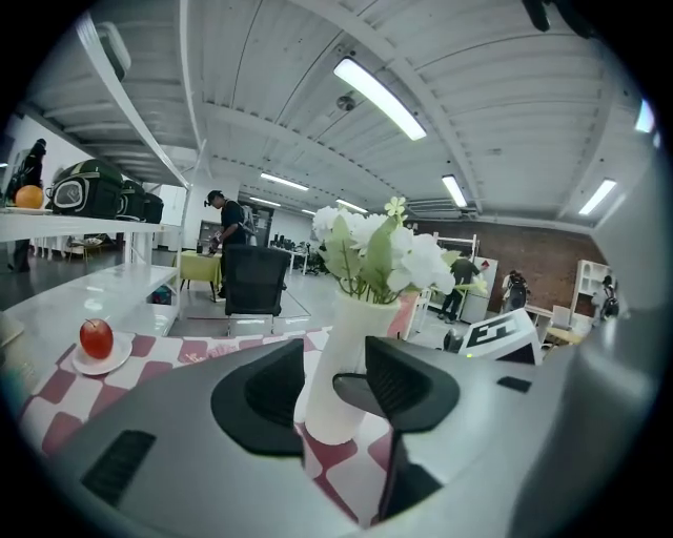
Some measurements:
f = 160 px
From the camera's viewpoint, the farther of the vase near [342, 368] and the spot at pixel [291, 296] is the spot at pixel [291, 296].
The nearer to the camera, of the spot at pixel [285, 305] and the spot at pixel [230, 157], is the spot at pixel [285, 305].
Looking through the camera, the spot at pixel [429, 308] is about 3.8 meters away.
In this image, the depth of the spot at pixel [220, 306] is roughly 1.9 meters.
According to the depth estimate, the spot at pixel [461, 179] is 2.4 meters from the camera.
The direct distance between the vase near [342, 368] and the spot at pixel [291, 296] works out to 3.0 meters.
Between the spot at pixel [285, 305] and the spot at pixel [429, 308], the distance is 3.6 meters.
